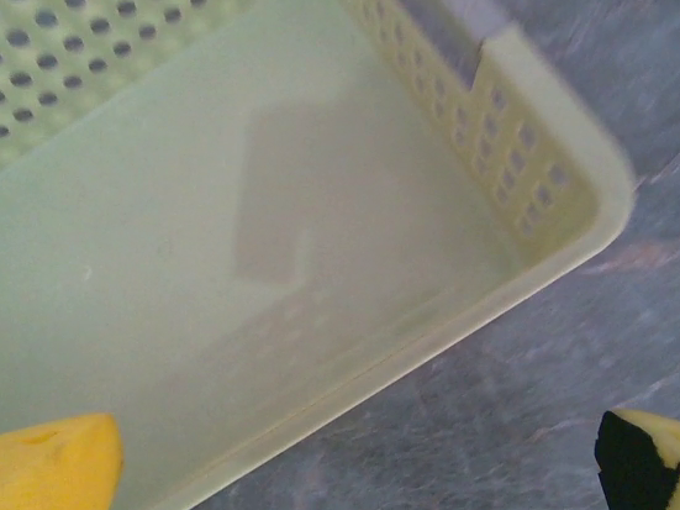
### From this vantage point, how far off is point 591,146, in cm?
Approximately 12.1 cm.

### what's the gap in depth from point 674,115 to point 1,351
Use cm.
Roughly 4.5 cm.

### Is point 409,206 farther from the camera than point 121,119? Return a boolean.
false

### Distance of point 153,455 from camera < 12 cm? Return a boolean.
false

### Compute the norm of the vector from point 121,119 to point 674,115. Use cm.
Straight line: 26.1 cm.

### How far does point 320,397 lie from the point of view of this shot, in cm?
About 20.5 cm from the camera.

